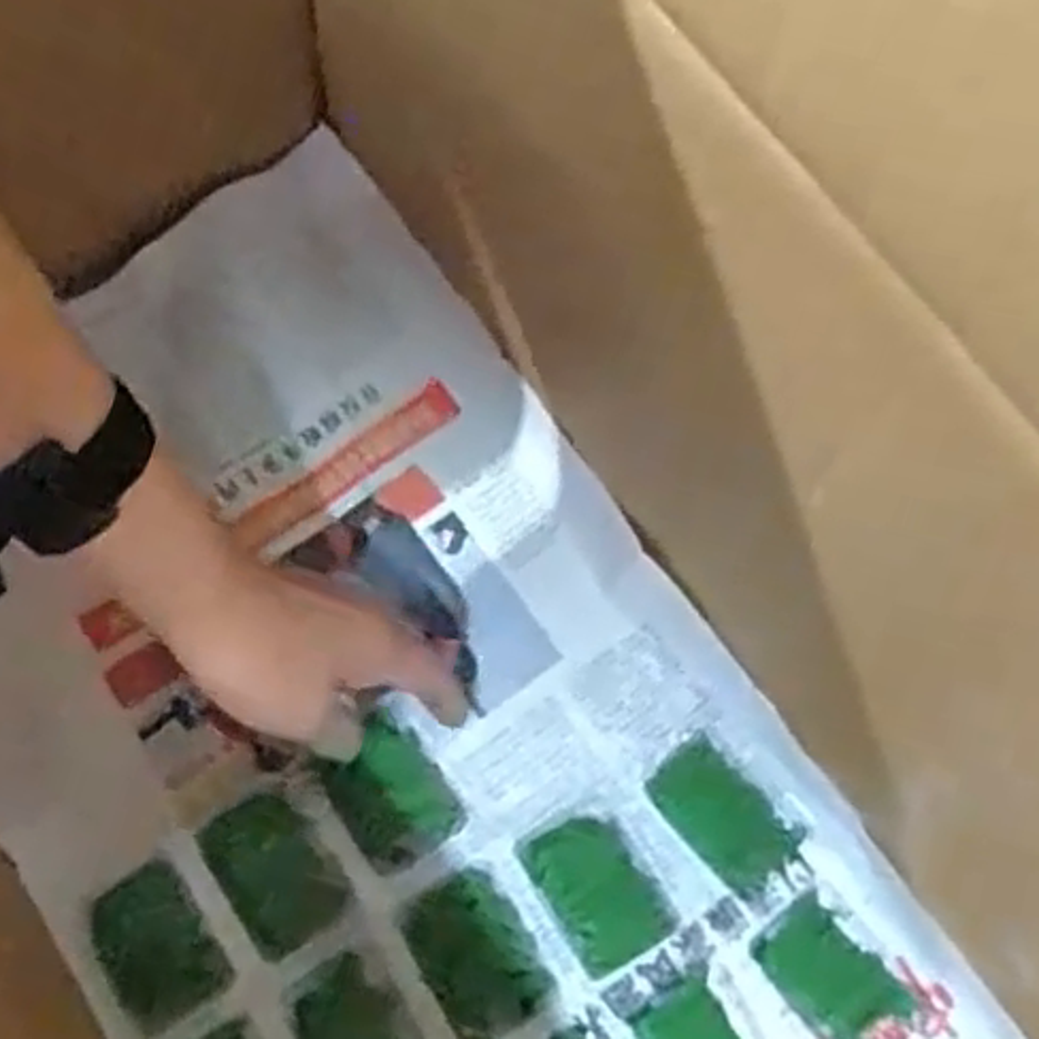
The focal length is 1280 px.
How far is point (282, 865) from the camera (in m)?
0.54
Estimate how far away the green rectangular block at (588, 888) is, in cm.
53.9
